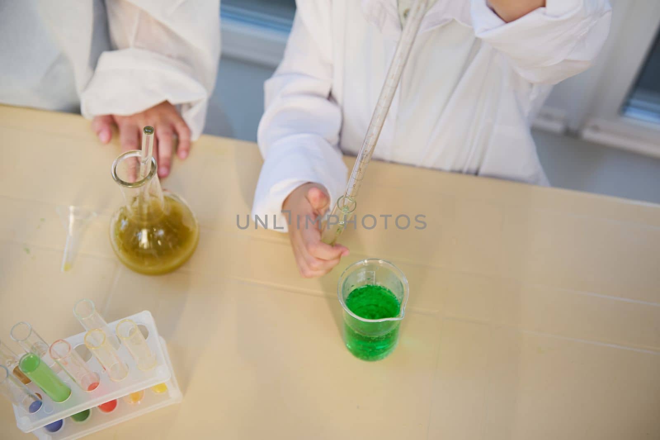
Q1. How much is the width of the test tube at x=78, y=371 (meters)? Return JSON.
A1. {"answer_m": 0.014}

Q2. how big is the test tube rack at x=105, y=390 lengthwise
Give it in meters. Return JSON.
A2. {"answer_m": 0.114}

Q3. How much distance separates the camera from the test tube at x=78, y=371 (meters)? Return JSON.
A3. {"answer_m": 0.522}

